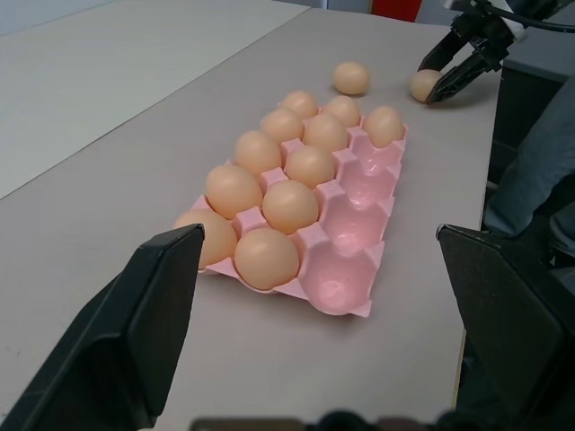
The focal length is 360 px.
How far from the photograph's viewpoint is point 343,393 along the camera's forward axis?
0.184m

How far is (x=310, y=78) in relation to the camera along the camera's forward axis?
462mm

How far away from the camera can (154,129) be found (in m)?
0.364

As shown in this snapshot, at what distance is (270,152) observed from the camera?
27.7cm

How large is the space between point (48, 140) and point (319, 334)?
32.1cm

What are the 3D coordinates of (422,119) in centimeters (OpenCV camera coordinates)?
(15.0, -10.8, 39.1)

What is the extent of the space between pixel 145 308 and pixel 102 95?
42.7cm

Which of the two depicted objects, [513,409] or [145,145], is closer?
[513,409]

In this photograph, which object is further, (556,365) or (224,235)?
(224,235)

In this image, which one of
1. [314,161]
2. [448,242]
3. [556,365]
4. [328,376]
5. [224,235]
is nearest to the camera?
[556,365]

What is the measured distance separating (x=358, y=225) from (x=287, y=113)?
12.4 cm

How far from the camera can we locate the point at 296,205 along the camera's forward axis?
0.235 m

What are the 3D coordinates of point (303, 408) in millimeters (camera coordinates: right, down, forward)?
(8, 97, 178)

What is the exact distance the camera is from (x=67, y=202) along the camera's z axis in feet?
0.930

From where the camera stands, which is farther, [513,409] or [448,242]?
[448,242]

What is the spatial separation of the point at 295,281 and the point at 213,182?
0.309ft

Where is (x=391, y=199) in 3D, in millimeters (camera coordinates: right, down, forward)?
(74, -12, 254)

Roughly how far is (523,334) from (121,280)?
8.0cm

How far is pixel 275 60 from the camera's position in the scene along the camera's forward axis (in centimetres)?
50.3

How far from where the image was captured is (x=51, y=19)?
610 millimetres

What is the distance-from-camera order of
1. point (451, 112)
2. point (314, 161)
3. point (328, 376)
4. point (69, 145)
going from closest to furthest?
1. point (328, 376)
2. point (314, 161)
3. point (69, 145)
4. point (451, 112)

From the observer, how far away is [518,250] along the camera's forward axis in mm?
78

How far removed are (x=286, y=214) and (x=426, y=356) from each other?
11.8 cm
